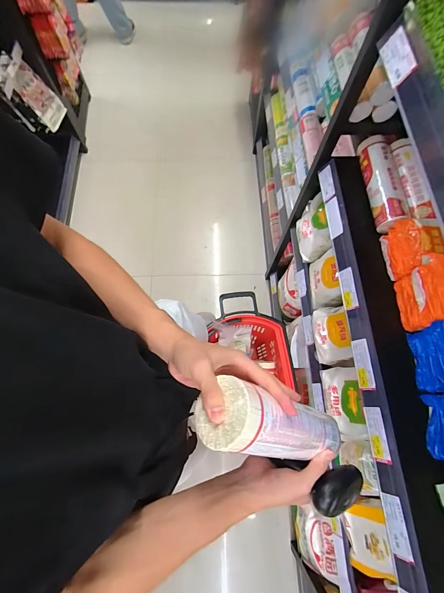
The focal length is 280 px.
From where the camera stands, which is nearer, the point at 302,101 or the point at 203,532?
the point at 203,532

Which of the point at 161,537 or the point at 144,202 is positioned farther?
the point at 144,202

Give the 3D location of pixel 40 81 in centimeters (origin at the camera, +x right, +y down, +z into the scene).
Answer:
(-81.9, -96.7, 125.8)

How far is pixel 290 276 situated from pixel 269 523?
3.807 ft

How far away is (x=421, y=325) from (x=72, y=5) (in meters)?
2.314

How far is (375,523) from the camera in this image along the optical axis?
634 mm

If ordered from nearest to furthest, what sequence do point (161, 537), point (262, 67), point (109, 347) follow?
point (109, 347)
point (161, 537)
point (262, 67)

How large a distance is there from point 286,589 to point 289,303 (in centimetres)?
111.6

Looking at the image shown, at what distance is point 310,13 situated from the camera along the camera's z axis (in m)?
0.918

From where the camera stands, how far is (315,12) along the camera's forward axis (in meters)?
0.892

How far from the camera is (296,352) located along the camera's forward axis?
1039mm

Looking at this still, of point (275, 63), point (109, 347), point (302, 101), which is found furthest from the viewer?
point (275, 63)

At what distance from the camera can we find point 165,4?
1.953 meters

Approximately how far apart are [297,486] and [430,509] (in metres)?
0.566

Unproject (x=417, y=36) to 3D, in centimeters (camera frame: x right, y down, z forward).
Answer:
(29.4, -39.1, 42.2)

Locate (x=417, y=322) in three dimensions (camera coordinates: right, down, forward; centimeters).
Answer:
(38.8, 5.1, 55.6)

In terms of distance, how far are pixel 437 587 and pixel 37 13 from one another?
2.147 meters

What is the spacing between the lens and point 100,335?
25.4cm

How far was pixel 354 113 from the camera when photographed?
623mm

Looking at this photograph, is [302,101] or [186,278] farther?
[186,278]

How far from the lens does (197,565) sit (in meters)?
1.226

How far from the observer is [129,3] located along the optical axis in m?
1.893

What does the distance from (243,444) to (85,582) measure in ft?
0.734
